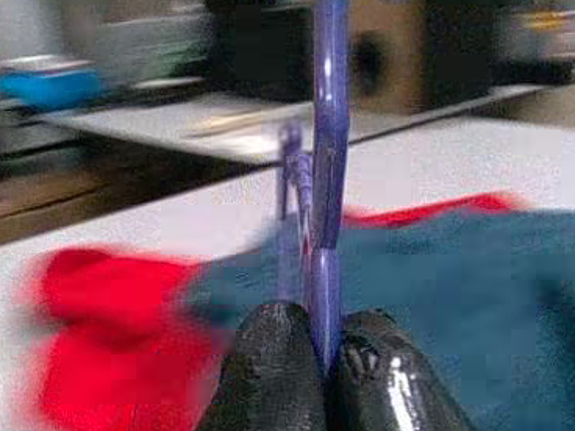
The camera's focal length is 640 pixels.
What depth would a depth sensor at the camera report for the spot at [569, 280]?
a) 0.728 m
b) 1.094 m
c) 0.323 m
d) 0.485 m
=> c
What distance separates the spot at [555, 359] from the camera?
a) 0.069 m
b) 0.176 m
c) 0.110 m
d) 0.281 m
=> d
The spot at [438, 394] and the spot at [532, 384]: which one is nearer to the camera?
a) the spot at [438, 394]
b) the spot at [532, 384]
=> a
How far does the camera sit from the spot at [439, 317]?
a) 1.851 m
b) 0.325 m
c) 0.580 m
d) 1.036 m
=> b
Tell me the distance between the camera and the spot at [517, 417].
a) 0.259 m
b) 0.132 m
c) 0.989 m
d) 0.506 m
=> a
